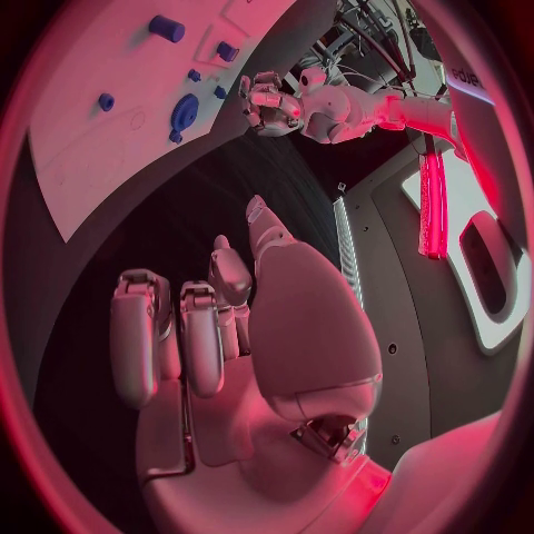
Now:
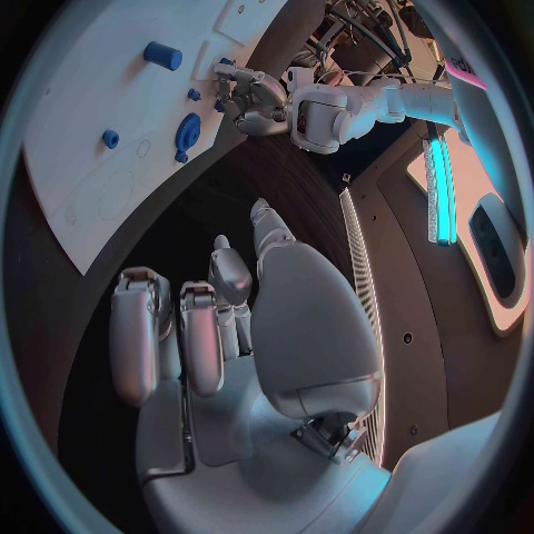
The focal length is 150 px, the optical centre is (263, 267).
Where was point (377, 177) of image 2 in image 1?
[372, 190]
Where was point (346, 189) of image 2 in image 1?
[340, 198]
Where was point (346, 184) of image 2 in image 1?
[341, 193]
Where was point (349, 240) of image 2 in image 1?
[340, 249]
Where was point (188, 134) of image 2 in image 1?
[184, 114]
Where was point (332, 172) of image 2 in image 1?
[328, 180]
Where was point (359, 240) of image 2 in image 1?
[350, 249]
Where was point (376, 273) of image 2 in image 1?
[365, 283]
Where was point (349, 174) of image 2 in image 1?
[345, 183]
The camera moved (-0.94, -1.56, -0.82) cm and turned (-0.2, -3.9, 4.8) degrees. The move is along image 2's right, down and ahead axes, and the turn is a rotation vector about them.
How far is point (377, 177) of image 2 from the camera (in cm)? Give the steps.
In image 1: (372, 190)
Lens distortion: too large to triangulate
Estimated depth ≈ 184.4 cm
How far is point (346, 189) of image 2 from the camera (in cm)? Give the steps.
In image 1: (340, 198)
Lens distortion: too large to triangulate
Estimated depth ≈ 239.5 cm
